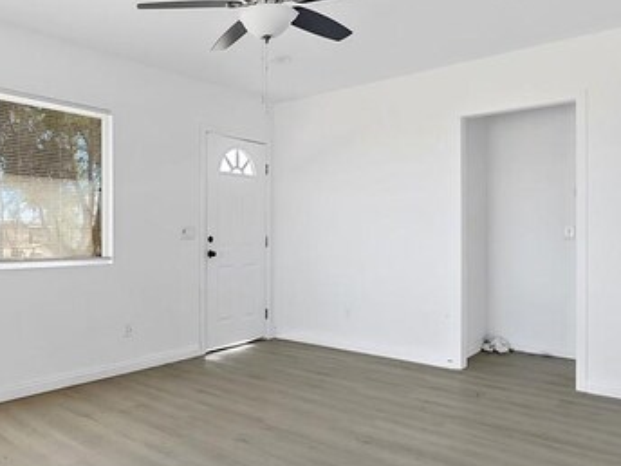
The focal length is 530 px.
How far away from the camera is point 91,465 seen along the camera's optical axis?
2.58 meters

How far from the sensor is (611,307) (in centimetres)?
424

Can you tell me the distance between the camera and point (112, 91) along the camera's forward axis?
4.13m

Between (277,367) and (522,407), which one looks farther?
(277,367)

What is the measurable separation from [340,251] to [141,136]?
2300 mm

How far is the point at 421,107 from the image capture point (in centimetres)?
504

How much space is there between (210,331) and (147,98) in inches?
88.7

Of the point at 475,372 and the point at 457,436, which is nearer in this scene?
the point at 457,436

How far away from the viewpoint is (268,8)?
264cm

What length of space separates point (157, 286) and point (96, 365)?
858 mm

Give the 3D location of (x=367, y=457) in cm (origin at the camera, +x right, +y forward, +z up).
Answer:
(27, 291, -117)

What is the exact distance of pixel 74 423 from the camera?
310 cm

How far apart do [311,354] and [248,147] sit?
2.20 metres

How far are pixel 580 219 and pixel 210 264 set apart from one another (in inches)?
119

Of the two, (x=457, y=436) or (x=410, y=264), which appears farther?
(x=410, y=264)

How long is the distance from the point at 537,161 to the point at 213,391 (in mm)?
3619

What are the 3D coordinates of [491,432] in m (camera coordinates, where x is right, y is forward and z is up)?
(1.01, 3.38, -1.16)

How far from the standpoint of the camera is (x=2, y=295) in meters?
3.41

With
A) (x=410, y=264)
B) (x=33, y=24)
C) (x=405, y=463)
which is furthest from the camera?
(x=410, y=264)

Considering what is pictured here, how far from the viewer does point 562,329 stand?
17.5ft

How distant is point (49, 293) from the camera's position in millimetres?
3705

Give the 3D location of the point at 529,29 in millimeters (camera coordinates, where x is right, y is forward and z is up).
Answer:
(1500, 4085, 1439)

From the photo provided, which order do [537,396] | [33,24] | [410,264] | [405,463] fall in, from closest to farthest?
[405,463] < [33,24] < [537,396] < [410,264]
